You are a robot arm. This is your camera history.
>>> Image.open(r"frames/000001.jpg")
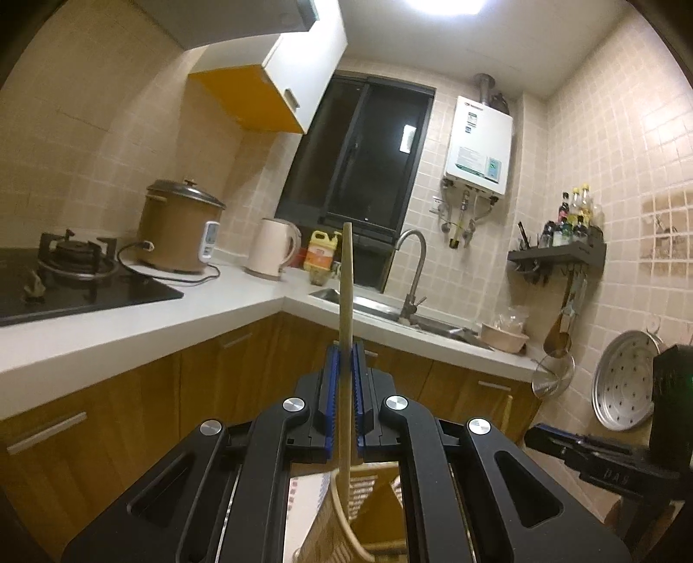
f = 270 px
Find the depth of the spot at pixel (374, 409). 83 millimeters.
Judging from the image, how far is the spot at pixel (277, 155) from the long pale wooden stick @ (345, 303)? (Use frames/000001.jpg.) 1358 millimeters.
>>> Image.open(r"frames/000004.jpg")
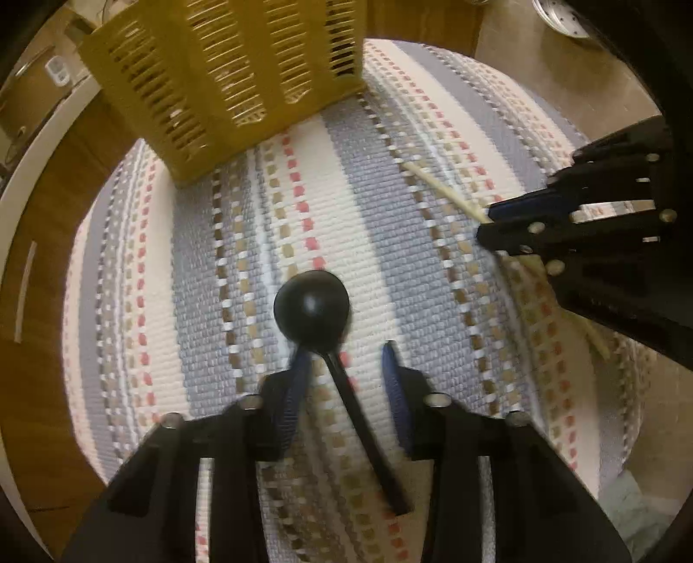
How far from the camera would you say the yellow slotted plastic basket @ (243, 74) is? 117 millimeters.
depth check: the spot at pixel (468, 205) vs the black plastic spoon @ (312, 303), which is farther The spot at pixel (468, 205).
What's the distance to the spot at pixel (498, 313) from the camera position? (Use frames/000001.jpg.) 1128 millimeters.
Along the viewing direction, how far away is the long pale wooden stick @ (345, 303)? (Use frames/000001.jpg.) 127 millimeters.
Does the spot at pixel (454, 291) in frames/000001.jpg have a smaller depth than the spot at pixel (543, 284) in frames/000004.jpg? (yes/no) No.
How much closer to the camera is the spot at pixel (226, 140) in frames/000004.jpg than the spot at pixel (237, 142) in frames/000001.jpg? 981 millimeters.
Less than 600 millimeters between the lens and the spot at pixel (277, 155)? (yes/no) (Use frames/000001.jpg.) No.
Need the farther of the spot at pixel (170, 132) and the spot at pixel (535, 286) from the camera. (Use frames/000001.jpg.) The spot at pixel (535, 286).
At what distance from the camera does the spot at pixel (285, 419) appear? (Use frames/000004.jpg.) 83 millimeters.
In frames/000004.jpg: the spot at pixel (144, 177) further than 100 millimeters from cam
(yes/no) Yes.
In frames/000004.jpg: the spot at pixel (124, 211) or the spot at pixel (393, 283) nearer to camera The spot at pixel (393, 283).
